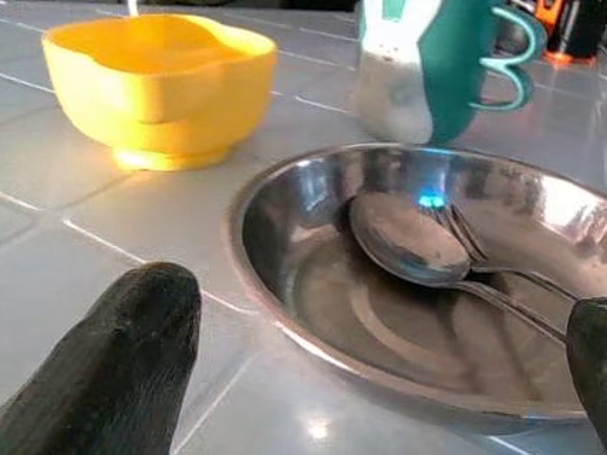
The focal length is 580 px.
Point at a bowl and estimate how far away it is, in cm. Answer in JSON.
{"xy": [167, 90], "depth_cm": 22.9}
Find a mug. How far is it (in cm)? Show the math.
Pixel: (432, 19)
Opposite edges: (362, 41), (518, 65)
Apparent size = √((518 − 362)² + (65 − 41)²) = 158 px
Physical size ≈ 8.7 cm
Depth = focal length × physical size / apparent size = 580 × 8.7 / 158 = 31.9 cm
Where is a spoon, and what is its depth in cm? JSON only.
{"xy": [407, 243], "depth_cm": 22.7}
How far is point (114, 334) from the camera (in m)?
0.072
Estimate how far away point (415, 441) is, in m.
0.160
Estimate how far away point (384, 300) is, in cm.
21.2
